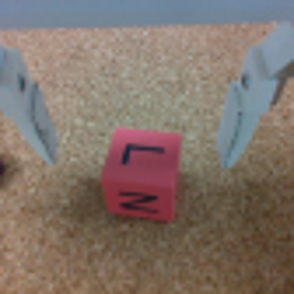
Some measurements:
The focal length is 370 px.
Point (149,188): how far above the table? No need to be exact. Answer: ~1 inch
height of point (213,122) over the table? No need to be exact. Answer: ~0 inches
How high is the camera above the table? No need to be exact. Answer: ~7 inches
